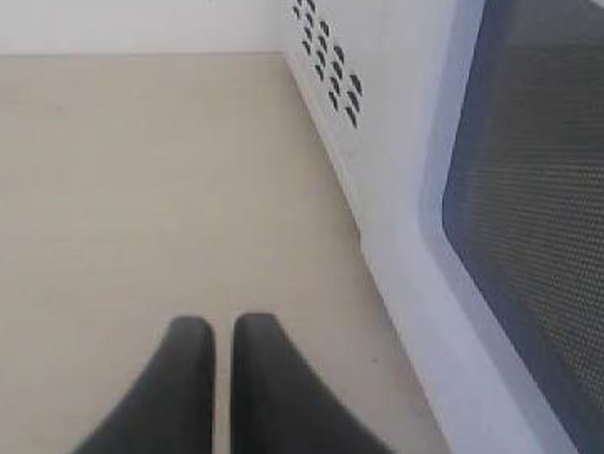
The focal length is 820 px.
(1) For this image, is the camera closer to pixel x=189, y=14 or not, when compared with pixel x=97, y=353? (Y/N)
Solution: N
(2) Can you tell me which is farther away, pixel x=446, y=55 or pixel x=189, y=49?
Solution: pixel x=189, y=49
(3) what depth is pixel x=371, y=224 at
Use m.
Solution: 0.414 metres
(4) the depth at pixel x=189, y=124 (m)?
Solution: 0.579 metres
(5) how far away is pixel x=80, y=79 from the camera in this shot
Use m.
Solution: 0.622 metres
